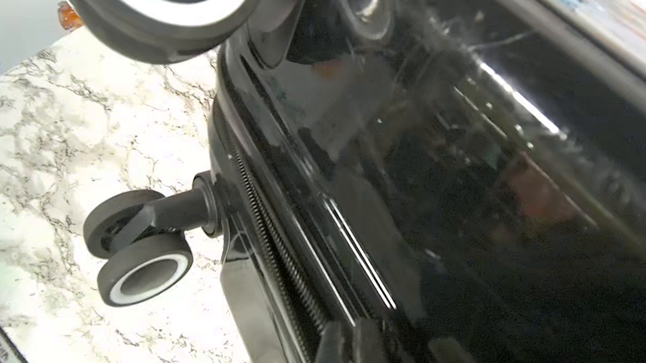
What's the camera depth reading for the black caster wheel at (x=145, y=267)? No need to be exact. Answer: It's roughly 21 cm from the lens.
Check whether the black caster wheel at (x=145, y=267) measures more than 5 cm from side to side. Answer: no
